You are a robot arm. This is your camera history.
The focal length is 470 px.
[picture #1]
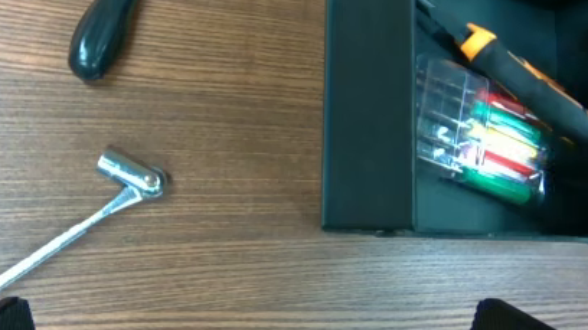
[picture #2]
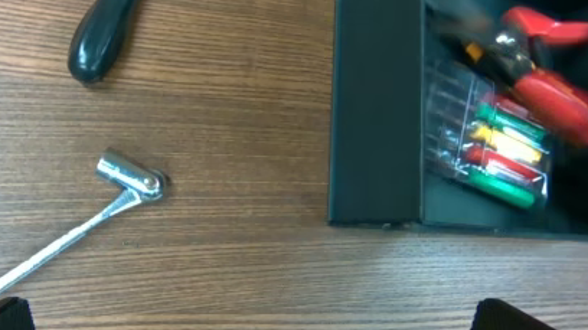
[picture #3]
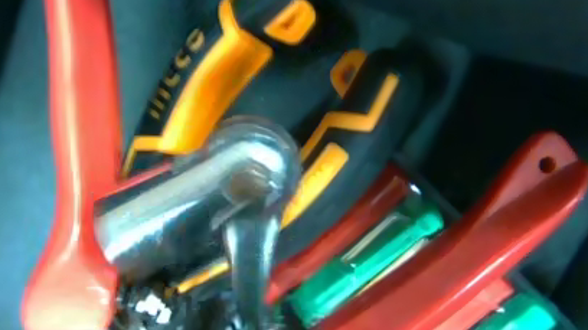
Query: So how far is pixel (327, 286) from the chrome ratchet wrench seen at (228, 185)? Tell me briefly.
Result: Roughly 51 mm in a straight line.
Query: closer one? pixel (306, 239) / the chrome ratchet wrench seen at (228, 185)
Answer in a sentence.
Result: Pretty sure it's the chrome ratchet wrench seen at (228, 185).
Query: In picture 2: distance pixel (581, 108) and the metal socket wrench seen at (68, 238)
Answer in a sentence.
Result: They're about 284 mm apart.
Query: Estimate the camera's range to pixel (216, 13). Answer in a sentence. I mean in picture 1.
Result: Pixel (216, 13) sits about 264 mm away.
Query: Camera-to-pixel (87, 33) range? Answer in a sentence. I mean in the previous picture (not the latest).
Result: I'd say 217 mm.
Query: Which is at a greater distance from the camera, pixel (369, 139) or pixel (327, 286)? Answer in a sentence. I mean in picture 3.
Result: Pixel (327, 286) is the more distant one.
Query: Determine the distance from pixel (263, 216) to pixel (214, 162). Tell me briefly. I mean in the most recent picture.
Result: Approximately 14 mm.
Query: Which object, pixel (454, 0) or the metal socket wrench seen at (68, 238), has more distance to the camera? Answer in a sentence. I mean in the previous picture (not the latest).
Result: I'd go with pixel (454, 0).
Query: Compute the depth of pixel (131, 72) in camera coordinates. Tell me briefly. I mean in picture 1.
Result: About 241 mm from the camera.
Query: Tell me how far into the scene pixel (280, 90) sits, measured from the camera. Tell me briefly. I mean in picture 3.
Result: Estimated at 131 mm.
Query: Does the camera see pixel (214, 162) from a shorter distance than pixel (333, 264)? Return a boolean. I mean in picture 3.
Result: True
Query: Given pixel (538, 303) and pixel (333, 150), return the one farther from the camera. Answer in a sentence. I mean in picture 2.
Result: That's pixel (538, 303).
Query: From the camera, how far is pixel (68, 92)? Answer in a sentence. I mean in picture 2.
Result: Its depth is about 228 mm.
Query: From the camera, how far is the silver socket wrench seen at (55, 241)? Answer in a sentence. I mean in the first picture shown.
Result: It's about 211 mm away.
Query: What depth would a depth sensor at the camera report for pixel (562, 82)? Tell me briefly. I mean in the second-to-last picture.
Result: Estimated at 287 mm.
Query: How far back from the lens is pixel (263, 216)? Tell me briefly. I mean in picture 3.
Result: Approximately 86 mm.
